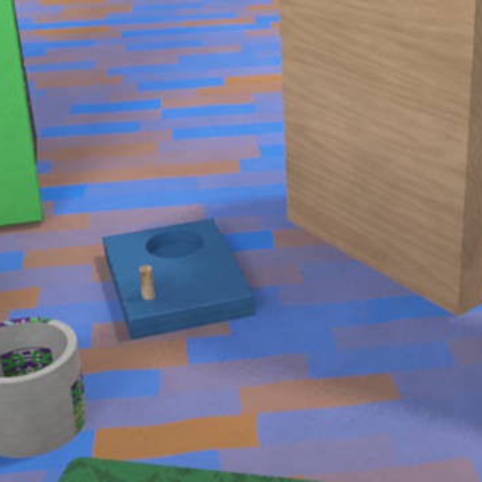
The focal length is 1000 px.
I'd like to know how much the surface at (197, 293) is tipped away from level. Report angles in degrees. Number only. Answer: 0
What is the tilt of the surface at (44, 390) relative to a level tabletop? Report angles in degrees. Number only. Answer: 90
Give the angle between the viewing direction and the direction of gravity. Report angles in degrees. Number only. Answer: 61
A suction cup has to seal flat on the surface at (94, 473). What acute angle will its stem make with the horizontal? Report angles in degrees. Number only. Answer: 90
